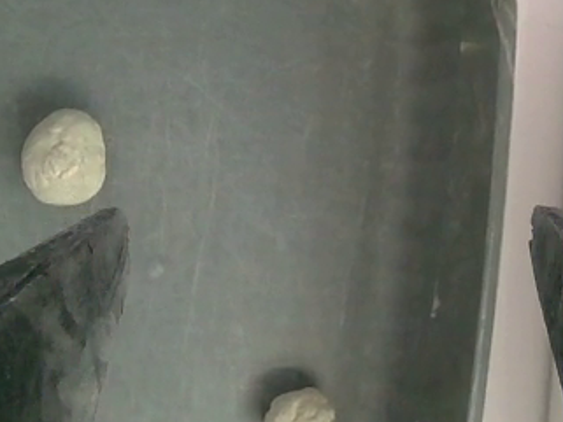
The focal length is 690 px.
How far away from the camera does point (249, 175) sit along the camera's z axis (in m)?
0.302

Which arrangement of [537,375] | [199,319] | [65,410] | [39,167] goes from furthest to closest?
[537,375] → [199,319] → [39,167] → [65,410]

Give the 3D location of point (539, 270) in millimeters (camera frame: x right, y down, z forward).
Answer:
(55, 13, 143)

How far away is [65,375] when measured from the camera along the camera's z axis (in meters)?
0.121

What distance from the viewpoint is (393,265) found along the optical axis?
0.326 metres

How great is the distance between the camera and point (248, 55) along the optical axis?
294 millimetres

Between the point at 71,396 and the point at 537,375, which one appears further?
the point at 537,375

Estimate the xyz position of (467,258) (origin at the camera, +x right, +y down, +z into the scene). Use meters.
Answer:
(0.079, 0.020, 0.288)

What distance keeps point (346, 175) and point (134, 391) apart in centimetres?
13.0

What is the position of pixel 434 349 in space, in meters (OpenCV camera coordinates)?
(0.068, 0.061, 0.306)

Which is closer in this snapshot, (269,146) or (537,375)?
(269,146)

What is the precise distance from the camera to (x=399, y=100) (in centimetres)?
31.7

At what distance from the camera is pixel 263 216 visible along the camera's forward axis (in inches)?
12.07

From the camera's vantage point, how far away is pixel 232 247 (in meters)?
0.304

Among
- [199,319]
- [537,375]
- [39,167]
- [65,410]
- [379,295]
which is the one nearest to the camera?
[65,410]

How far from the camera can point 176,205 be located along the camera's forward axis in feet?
0.960

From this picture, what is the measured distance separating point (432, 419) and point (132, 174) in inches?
6.57

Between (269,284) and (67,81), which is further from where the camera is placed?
(269,284)

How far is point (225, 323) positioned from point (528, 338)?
17.1cm

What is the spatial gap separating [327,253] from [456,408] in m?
0.088

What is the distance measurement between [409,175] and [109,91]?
13.9 cm

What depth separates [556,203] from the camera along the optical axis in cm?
36.4

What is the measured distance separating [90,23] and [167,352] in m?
0.140
